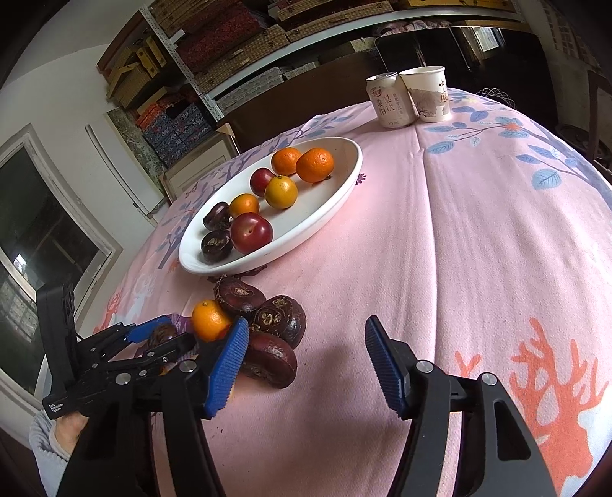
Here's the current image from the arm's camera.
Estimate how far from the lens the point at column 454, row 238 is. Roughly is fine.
That's 0.14 metres.

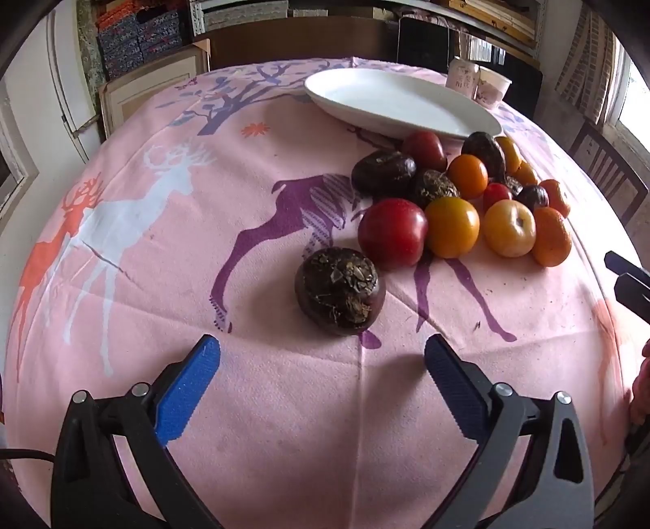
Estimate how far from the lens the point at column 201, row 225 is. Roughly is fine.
That's 0.16 metres.

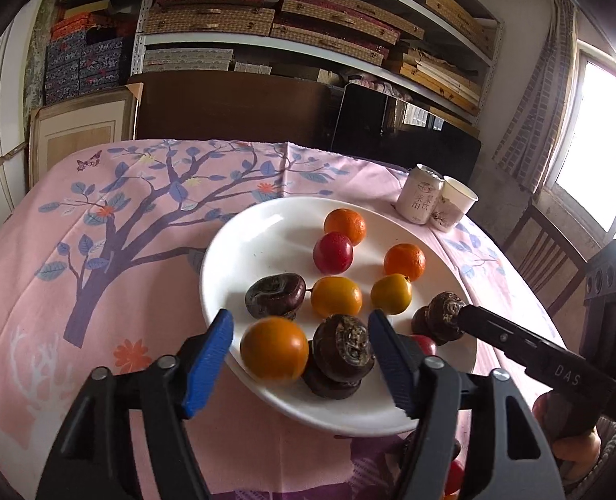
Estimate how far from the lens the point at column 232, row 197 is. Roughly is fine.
That's 0.31 metres.

